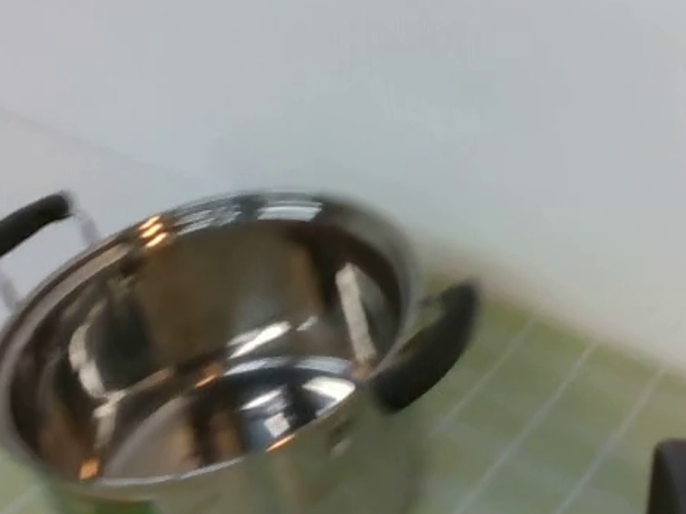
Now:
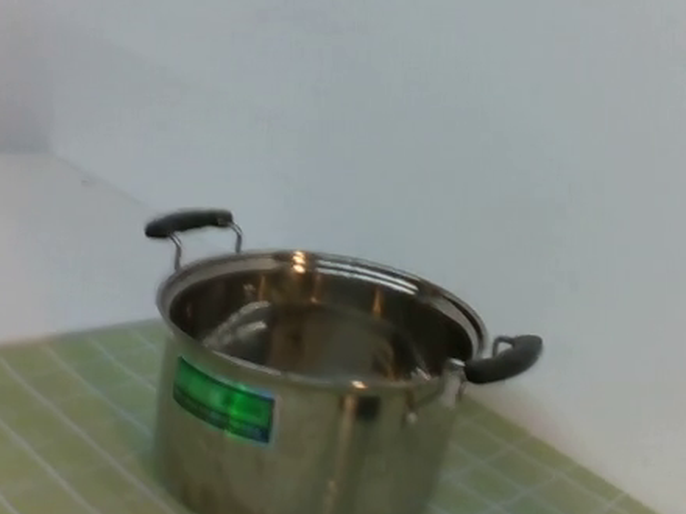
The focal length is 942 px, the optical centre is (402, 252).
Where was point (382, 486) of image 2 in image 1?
out of view
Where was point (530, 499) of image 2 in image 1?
[546, 423]
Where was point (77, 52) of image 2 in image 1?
out of view
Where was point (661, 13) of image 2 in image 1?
out of view
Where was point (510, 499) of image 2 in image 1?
[520, 435]
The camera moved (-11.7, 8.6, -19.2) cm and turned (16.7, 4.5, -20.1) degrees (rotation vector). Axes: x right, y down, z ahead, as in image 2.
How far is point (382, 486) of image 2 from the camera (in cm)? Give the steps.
Match in image 1: out of view, so can't triangulate
Depth ≈ 60.0 cm
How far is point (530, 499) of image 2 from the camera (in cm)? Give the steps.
Match in image 1: (546, 423)
Lens distortion: small
With the camera's turn undone = (546, 423) rotated by (-16.7, -4.5, 20.1) degrees = (358, 756)
Parallax in y = 756 - 499 = 257 px
Pixels from centre = 756 - 252 = 504 px
Depth = (focal length · move down - pixels from centre · move ahead) / parallax = (942 · 8.6 - 504 · (-19.2)) / 257 = (8101.2 - (-9676.8)) / 257 = 17778 / 257 = 69.2 cm
